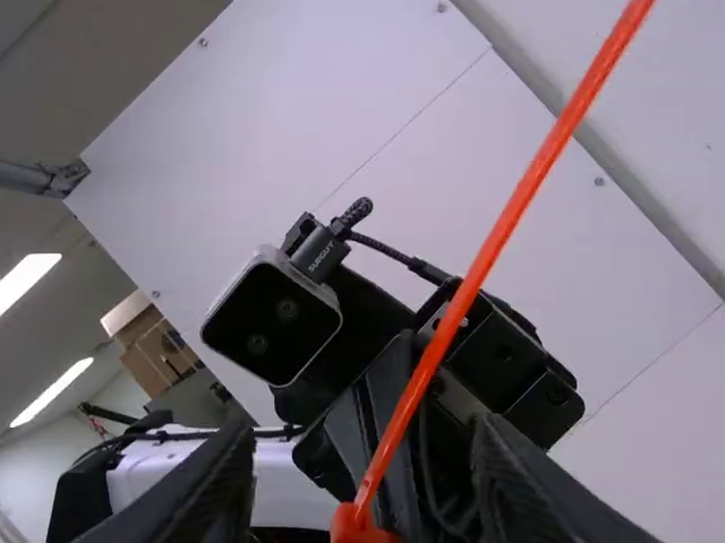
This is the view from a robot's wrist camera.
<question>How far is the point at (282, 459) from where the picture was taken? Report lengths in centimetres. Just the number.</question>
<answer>27.3</answer>
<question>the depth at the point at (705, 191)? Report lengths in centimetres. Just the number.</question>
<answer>65.2</answer>
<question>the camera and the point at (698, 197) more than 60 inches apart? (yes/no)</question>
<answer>No</answer>
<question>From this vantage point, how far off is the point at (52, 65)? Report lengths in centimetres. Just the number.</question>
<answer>168.7</answer>
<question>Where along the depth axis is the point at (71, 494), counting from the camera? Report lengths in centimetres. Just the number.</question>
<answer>28.6</answer>
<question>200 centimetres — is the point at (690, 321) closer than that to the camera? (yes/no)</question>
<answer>Yes</answer>
